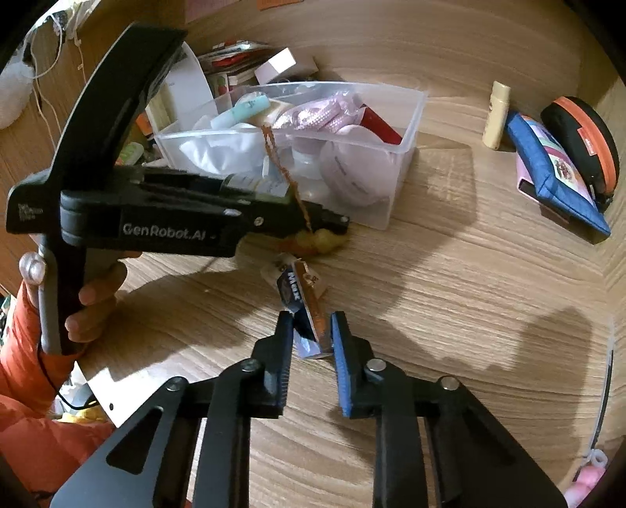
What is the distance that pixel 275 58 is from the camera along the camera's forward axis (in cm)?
25.8

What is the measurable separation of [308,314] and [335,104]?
0.540 feet

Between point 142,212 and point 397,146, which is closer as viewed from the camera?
point 142,212

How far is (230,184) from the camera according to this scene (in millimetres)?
160

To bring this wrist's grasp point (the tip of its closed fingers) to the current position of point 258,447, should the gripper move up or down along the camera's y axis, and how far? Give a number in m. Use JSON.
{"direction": "down", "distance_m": 0.064}

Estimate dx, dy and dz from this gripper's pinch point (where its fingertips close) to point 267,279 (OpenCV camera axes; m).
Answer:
(-0.030, -0.023, 0.032)

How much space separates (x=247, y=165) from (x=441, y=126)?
0.993 feet

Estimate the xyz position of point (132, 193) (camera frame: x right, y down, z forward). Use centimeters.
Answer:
(-7.5, -2.8, 7.9)

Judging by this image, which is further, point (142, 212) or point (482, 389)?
point (482, 389)

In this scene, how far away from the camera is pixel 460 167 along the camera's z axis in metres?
0.22

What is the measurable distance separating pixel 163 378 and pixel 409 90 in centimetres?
33.7

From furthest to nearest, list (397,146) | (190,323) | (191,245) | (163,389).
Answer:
(190,323) → (397,146) → (191,245) → (163,389)

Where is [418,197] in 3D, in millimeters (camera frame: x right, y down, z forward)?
(97, -55, 195)

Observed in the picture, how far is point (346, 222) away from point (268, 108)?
0.575ft

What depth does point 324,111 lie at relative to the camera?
0.17m

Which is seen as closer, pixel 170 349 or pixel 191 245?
pixel 191 245

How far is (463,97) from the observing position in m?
0.24

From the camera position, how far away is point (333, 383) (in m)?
0.12

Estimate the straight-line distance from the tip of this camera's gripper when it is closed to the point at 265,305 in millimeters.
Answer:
37

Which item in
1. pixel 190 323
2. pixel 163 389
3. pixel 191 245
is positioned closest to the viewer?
pixel 163 389

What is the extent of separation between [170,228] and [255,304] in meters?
0.08

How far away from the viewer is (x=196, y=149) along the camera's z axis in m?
0.20

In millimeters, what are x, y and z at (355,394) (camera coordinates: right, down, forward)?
(15, 43, 67)

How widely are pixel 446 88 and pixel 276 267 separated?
0.35 meters

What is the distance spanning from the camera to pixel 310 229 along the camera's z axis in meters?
0.16

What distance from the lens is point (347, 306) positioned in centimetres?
14.4

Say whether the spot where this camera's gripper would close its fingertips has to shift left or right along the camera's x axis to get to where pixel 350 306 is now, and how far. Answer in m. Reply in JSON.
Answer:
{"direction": "right", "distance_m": 0.024}
